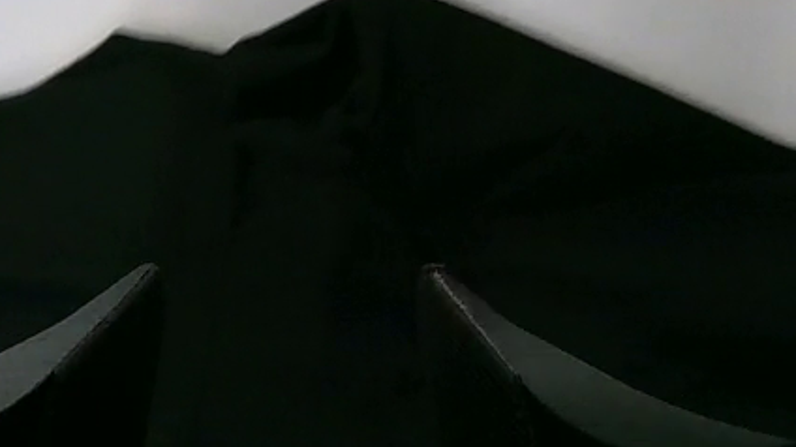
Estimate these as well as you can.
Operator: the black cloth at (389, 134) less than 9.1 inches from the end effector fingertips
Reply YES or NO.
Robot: YES
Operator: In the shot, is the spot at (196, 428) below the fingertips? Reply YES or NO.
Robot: YES
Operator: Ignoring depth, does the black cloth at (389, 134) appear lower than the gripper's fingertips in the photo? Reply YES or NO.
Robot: NO
